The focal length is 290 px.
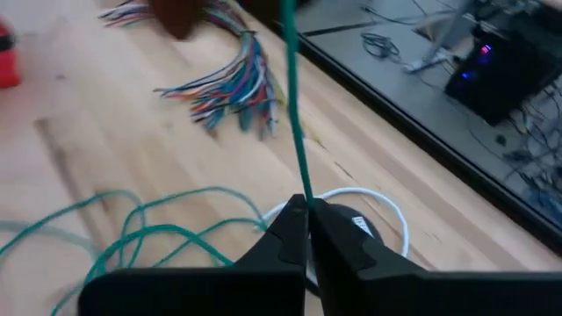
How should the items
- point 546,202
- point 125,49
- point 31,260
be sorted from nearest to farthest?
point 31,260
point 125,49
point 546,202

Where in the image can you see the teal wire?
(304, 168)

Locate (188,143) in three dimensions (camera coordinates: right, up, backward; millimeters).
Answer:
(-94, 16, -285)

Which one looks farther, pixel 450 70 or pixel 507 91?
pixel 450 70

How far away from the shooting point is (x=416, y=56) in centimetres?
253.0

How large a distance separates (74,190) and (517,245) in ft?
1.412

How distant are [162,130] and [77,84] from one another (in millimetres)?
112

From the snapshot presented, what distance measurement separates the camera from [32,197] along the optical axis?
0.704 feet

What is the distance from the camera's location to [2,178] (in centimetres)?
21.9

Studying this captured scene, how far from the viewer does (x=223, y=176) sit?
269 millimetres

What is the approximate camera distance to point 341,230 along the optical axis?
7.6 cm

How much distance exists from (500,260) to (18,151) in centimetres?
45.6

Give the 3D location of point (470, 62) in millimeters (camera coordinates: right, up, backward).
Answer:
(1387, 713, -2078)

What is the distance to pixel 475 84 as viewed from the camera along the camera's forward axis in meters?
2.051

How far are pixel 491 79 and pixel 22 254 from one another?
249.6 centimetres

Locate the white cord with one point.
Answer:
[395, 210]

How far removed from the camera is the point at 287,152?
310 millimetres

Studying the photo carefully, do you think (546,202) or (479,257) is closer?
(479,257)

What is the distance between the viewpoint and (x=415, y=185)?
12.73 inches
